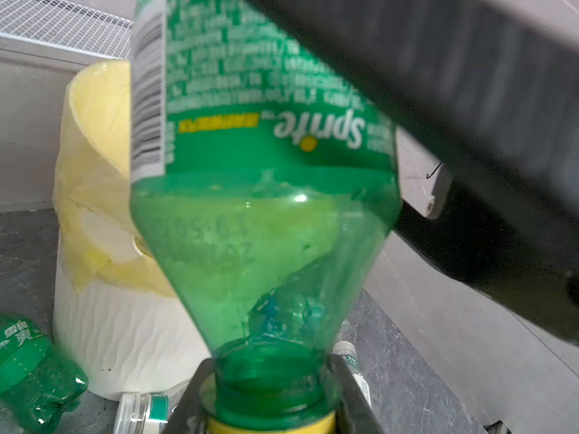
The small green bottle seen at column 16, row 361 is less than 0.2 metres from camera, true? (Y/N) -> N
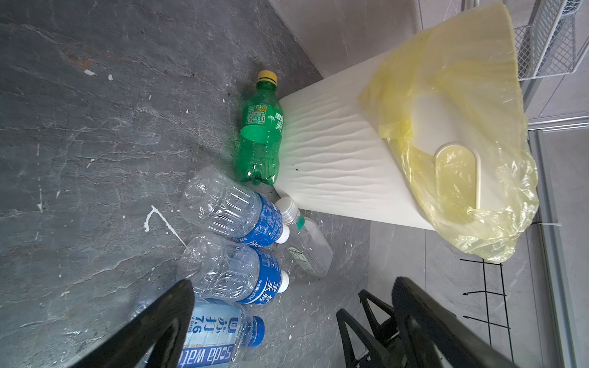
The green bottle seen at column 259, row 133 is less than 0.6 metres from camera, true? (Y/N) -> Y
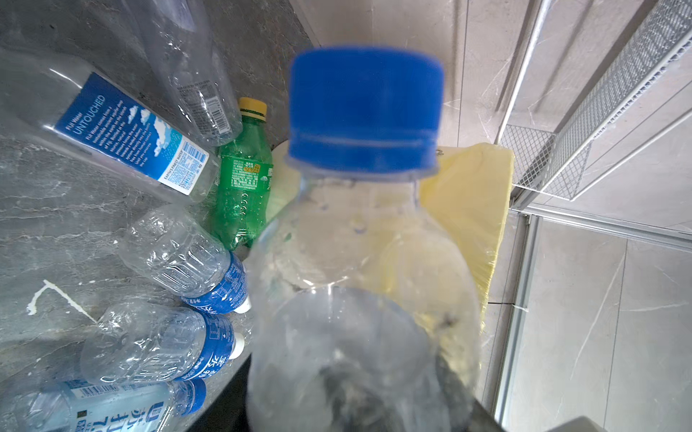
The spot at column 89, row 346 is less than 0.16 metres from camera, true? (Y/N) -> N
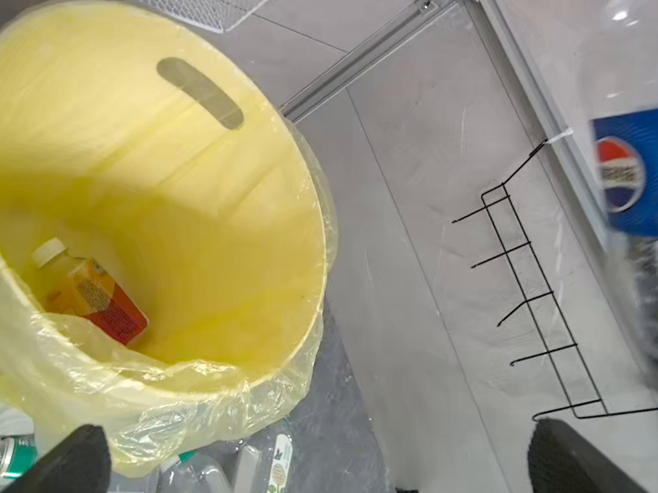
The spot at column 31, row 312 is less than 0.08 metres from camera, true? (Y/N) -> N
